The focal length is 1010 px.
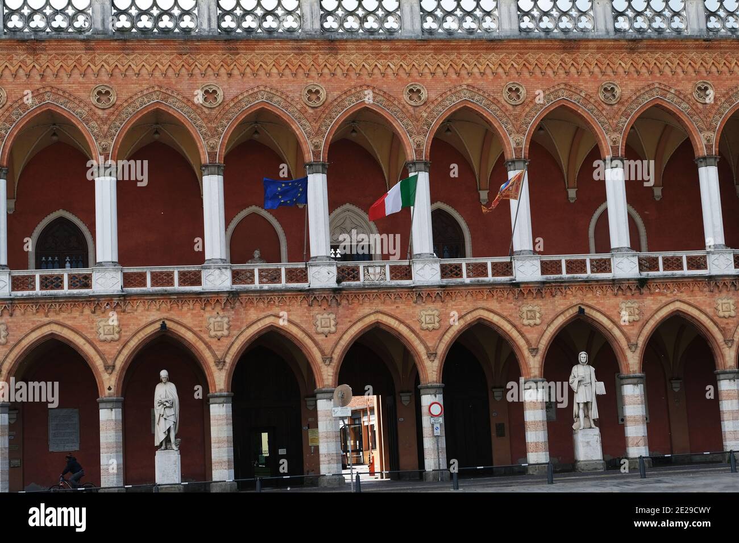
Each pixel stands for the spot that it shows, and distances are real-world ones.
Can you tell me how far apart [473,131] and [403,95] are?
10.6ft

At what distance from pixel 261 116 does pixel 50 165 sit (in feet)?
18.6

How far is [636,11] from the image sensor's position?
2581cm

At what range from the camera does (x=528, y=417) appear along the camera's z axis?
24203 mm

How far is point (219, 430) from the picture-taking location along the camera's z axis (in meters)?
23.2

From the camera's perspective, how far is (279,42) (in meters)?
24.5

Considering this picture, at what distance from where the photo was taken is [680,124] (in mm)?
25938

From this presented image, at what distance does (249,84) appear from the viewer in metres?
24.3

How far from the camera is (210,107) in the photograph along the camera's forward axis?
24.1 meters

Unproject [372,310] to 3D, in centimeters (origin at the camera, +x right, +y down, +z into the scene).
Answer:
(6, 93, 2395)

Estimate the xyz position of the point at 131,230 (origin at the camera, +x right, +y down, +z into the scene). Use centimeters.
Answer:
(-625, -107, 2638)

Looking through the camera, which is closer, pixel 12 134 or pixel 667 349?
pixel 12 134

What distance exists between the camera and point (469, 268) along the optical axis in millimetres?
24719

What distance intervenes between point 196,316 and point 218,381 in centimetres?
159

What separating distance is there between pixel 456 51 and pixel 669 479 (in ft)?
37.5

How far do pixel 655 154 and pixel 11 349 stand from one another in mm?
17728

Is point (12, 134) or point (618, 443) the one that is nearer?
point (12, 134)

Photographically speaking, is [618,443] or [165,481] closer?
[165,481]

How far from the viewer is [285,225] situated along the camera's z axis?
1069 inches

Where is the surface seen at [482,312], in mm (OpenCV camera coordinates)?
(2722, 981, 24281)

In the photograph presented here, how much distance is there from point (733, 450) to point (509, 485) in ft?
22.1
